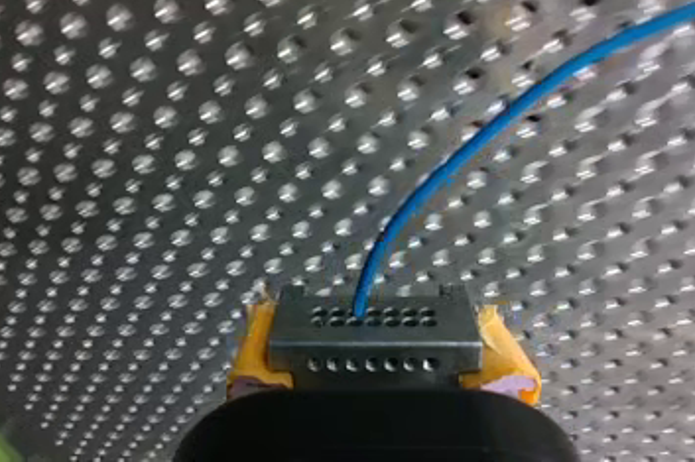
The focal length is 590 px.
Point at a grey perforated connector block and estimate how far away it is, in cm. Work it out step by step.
Position in the image: (410, 346)
Endpoints: (270, 338), (479, 336)
Span in pixels = sqrt((479 - 270)^2 + (338 - 336)^2) = 209 px
True span ≈ 4.0 cm
Depth = focal length * true span / span in pixels = 590 * 4.0 / 209 = 11.3 cm
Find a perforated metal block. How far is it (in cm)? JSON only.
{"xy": [195, 132], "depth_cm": 24.0}
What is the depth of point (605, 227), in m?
0.24
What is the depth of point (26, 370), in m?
0.37
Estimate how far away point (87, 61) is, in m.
0.23
